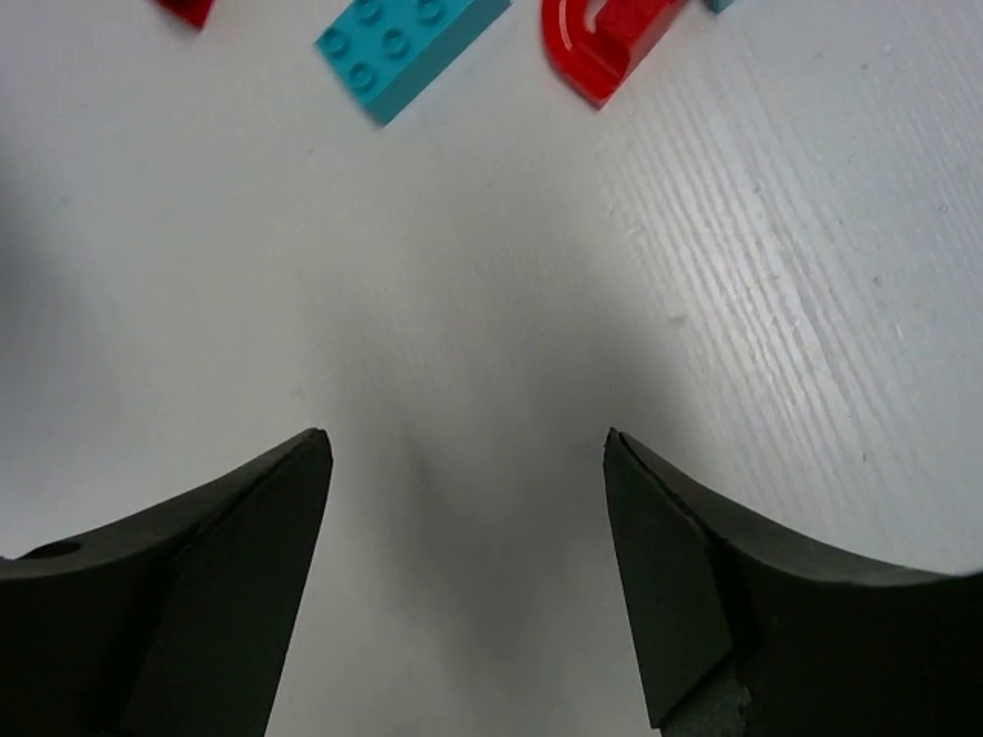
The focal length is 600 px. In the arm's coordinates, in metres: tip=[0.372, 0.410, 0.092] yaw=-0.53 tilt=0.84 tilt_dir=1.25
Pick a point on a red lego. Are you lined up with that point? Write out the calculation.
Red lego: at (595, 60)
Going straight down, the gripper lands at: (522, 408)
Gap right in the image ≈ 0.024 m
Gap up in the image ≈ 0.119 m
Image right, in the arm's axes = (cos(yaw), sin(yaw)) = (cos(-0.53), sin(-0.53)) = (0.863, -0.506)
Image up, in the arm's axes = (-sin(yaw), cos(yaw)) = (0.506, 0.863)
Move = gap right × image right + gap up × image up = 0.024 × (0.863, -0.506) + 0.119 × (0.506, 0.863) = (0.081, 0.091) m
New position = tip + move = (0.372, 0.410) + (0.081, 0.091) = (0.453, 0.501) m
Length of the move = √(0.081² + 0.091²) = 0.122 m
Lined up (within 0.02 m)? 0.122 ≥ 0.02, so no
